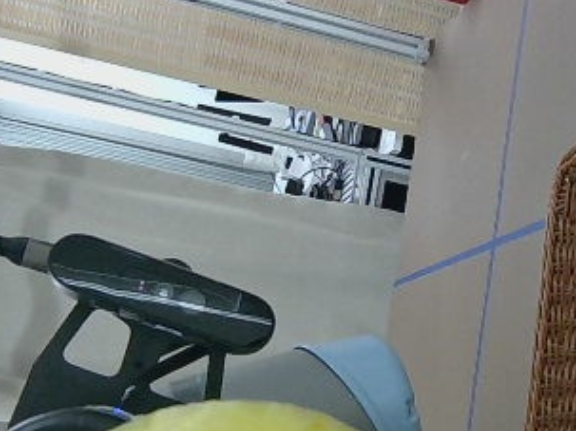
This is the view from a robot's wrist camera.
viewer distance to pixel [424, 160] (m)	1.32
viewer distance to pixel [88, 251] (m)	0.33
viewer distance to pixel [434, 69] (m)	1.38
viewer distance to pixel [552, 344] (m)	0.64
viewer distance to pixel [101, 4] (m)	1.86
